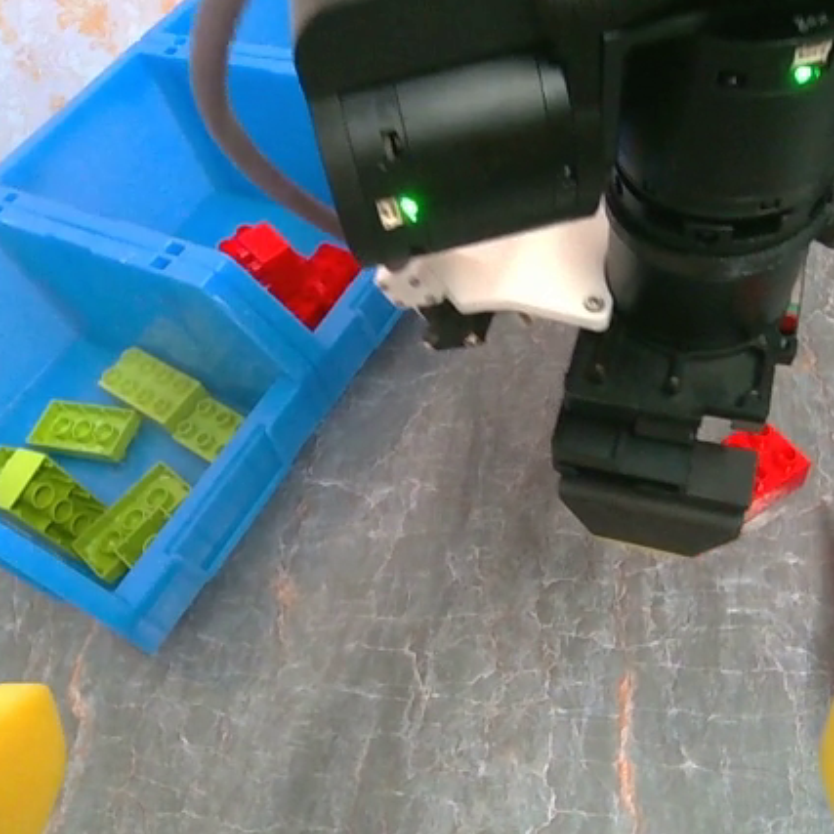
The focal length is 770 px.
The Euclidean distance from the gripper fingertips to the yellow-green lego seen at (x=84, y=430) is 41.6 centimeters.
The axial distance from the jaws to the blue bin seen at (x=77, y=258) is 33.2 centimeters.
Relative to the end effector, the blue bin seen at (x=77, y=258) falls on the left.
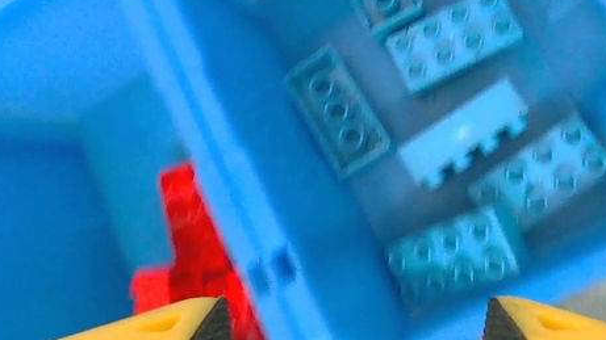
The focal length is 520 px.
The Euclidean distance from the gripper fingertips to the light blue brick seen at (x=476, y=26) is 19.9 centimeters.
